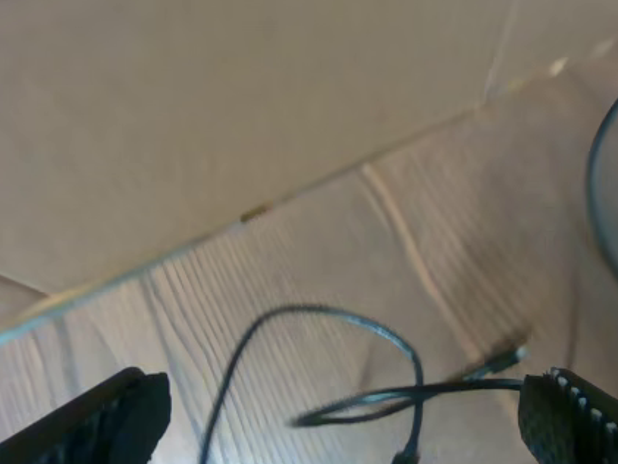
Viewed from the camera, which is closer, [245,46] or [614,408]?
[614,408]

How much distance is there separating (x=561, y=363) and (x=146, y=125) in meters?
0.307

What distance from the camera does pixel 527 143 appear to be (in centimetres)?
38.7

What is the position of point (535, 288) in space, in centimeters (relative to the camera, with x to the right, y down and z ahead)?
(16.7, 4.2, 34.0)

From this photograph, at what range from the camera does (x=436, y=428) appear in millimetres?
313

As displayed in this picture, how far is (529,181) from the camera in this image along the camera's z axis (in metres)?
0.373

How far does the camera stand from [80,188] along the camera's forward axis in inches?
11.14

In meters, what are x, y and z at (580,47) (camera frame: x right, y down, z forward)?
(0.240, -0.163, 0.400)

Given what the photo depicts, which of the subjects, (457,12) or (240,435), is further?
(240,435)

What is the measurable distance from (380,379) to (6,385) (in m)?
0.271

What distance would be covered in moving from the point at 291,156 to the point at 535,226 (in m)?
0.195

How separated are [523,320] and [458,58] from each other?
19.5cm

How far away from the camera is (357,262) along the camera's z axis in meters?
0.365

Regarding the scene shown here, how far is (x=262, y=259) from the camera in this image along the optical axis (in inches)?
14.80

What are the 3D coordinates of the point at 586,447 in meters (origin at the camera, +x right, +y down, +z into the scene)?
(0.046, 0.036, 0.076)

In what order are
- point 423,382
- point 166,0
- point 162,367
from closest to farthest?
point 166,0, point 423,382, point 162,367

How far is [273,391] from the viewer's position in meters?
0.336

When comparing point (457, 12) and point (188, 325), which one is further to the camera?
point (188, 325)

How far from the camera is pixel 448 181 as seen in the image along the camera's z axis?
38.2cm

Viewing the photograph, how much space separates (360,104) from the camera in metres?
0.331

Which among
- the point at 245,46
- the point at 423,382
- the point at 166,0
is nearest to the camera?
the point at 166,0

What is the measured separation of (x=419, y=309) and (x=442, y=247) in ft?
0.171

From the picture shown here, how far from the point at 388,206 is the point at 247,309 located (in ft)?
0.444
